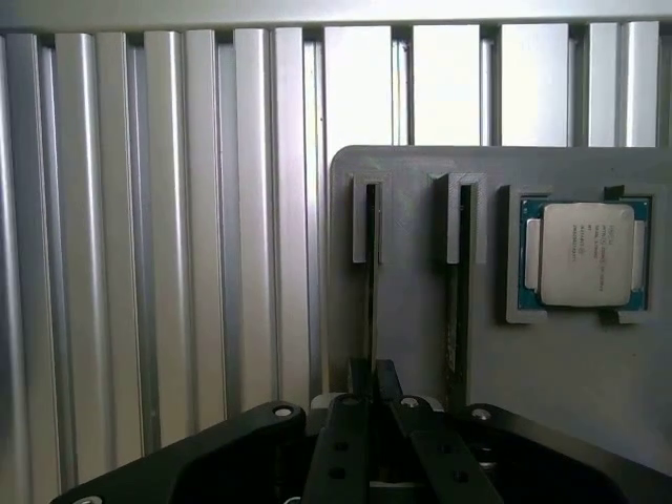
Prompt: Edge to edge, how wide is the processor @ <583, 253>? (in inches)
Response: 2.1 inches

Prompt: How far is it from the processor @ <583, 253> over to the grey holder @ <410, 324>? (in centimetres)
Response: 7.7 centimetres

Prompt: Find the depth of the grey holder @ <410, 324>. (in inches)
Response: 7.2 inches

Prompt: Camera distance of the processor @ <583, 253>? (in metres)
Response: 0.167 metres

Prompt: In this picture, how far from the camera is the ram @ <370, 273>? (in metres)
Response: 0.166 metres

